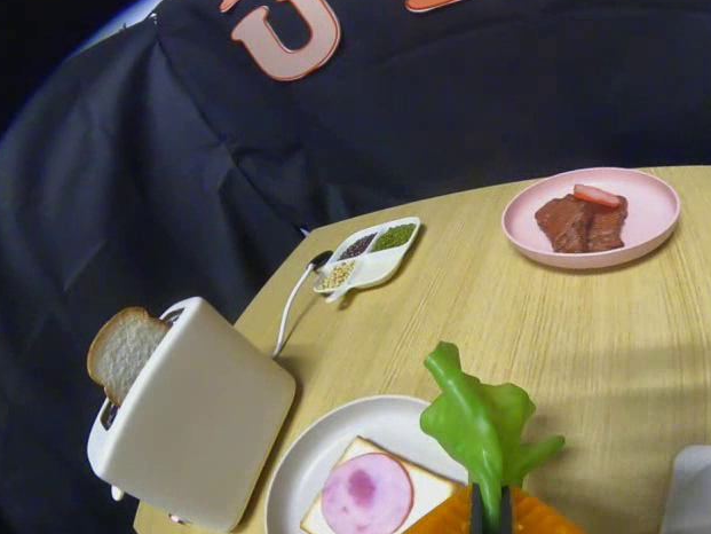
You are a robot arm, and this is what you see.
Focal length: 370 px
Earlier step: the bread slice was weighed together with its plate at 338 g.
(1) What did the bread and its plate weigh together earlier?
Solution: 338 g
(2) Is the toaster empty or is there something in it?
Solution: A slice of bread is sticking out of the toaster.
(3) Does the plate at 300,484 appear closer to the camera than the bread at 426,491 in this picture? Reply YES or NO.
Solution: NO
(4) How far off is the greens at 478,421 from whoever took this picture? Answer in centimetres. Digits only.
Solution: 13.1
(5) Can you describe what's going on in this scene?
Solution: A gripper is holding a green, leafy-looking piece over a plate that has a slice of bread topped with a round pink slice. A white toaster with bread in it stands to the left, and a divided dish and a pink plate of brown food sit farther back. Dark fabric hangs behind the table.
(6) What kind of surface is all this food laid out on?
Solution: A light wood-grain tabletop
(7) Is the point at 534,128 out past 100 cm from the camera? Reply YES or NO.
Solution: NO
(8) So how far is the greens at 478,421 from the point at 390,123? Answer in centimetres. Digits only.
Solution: 72.8
